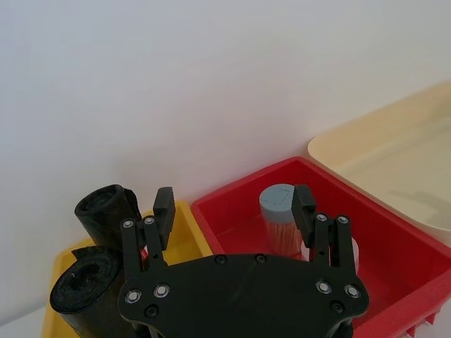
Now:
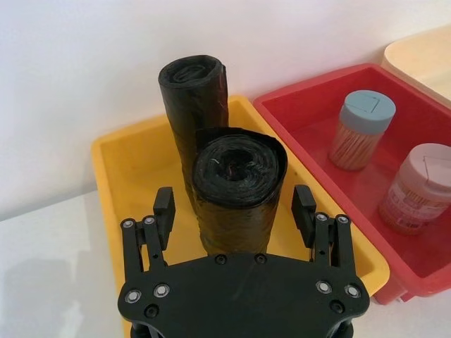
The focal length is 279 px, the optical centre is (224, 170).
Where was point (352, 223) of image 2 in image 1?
hidden
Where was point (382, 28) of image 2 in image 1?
[300, 128]
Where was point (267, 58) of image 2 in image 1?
[196, 169]
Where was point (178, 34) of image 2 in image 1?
[113, 166]
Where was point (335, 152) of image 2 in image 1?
[269, 241]
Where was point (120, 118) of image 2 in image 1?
[78, 234]
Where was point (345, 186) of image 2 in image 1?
hidden
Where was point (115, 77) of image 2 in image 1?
[68, 204]
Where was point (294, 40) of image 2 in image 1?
[216, 152]
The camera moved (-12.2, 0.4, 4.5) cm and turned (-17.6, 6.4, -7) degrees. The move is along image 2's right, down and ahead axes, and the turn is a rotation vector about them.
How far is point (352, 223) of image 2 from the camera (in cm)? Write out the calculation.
Match in image 1: hidden, so can't triangulate
Depth by eye ≈ 20.9 cm
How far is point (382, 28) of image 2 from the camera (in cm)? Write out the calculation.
Match in image 1: (300, 128)
Lens distortion: small
With the camera's turn undone = (300, 128) rotated by (17.6, -6.4, 7) degrees = (283, 44)
Parallax in x = 283 - 382 = -99 px
Pixels from centre = 283 - 224 = 59 px
Depth = (focal length * move right - pixels from centre * move ahead) / parallax = (279 * (-12.2) - 59 * 4.5) / (-99) = (-3403.8 - 265.5) / (-99) = -3669.3 / (-99) = 37.1 cm
